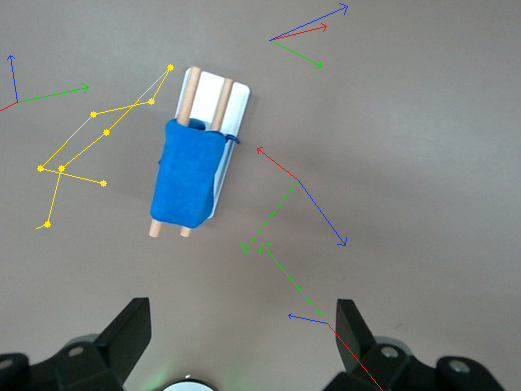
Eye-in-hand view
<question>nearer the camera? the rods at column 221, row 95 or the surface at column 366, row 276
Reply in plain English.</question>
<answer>Going with the rods at column 221, row 95.</answer>
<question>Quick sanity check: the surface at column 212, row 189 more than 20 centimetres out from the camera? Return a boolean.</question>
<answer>true</answer>
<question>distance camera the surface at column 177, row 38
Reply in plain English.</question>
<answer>Maybe 49.7 centimetres.</answer>
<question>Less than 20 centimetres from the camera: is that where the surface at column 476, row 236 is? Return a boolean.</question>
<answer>false</answer>
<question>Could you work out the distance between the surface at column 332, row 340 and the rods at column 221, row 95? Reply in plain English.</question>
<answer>Approximately 54.9 centimetres.</answer>
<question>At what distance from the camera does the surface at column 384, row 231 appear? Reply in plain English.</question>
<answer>About 60.8 centimetres.</answer>
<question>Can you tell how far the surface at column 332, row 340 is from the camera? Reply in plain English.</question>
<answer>About 67.6 centimetres from the camera.</answer>
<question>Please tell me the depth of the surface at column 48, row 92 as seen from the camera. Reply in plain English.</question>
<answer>It's 51.1 centimetres away.</answer>
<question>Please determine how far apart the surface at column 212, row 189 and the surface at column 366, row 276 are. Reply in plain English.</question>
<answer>roughly 36.5 centimetres</answer>
